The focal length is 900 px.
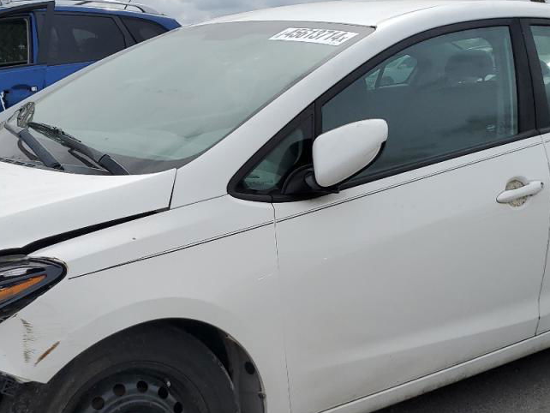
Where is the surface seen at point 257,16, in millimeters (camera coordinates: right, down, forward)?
(-77, -812, 3941)

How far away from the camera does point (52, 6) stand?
838 centimetres

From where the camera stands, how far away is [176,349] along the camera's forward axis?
267 cm

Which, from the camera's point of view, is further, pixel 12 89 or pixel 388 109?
pixel 12 89

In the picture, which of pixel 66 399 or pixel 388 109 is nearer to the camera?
pixel 66 399

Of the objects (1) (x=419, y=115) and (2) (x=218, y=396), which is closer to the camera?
(2) (x=218, y=396)

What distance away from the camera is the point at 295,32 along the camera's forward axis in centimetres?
351

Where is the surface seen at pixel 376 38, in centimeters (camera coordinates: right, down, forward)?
(36, -59, 326)

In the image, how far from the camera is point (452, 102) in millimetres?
3475

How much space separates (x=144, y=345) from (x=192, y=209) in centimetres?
44

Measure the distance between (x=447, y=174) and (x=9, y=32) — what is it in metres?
5.95

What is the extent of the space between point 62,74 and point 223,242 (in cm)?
586

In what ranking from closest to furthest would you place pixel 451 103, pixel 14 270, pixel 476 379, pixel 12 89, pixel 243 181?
1. pixel 14 270
2. pixel 243 181
3. pixel 451 103
4. pixel 476 379
5. pixel 12 89

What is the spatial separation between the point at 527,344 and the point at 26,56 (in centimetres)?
591

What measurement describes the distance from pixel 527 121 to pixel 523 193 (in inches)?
13.0

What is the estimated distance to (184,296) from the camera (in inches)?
104

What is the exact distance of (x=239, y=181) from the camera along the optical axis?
2.84 metres

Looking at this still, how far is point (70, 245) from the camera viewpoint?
2.51m

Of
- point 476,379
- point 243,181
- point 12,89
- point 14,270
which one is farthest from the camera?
point 12,89

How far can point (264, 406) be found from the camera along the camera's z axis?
114 inches

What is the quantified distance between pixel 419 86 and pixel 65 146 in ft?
4.29

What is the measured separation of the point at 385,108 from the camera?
3249 millimetres

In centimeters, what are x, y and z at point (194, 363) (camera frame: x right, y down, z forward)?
(-24, 48, 271)
